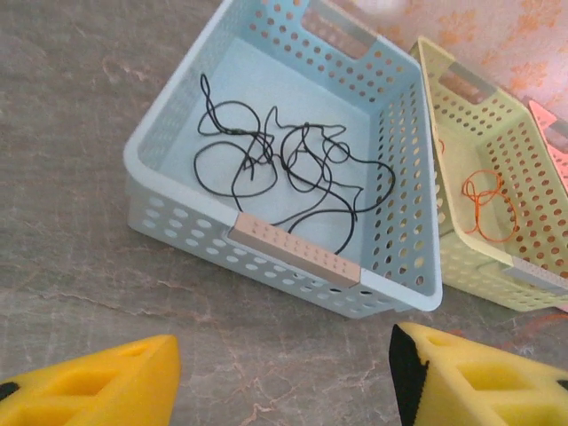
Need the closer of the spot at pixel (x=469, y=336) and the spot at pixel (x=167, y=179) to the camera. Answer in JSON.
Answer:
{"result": "spot at pixel (x=167, y=179)"}
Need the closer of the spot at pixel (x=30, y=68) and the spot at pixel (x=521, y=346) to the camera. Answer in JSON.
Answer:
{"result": "spot at pixel (x=30, y=68)"}
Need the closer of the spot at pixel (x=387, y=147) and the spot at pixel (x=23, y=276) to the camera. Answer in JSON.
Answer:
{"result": "spot at pixel (x=23, y=276)"}
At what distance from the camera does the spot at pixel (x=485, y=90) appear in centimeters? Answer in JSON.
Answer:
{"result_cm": 46.4}
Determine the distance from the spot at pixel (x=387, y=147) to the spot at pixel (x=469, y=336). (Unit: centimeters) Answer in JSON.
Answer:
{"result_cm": 20.6}
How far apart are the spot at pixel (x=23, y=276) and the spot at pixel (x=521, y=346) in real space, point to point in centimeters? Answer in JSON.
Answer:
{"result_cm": 45.0}
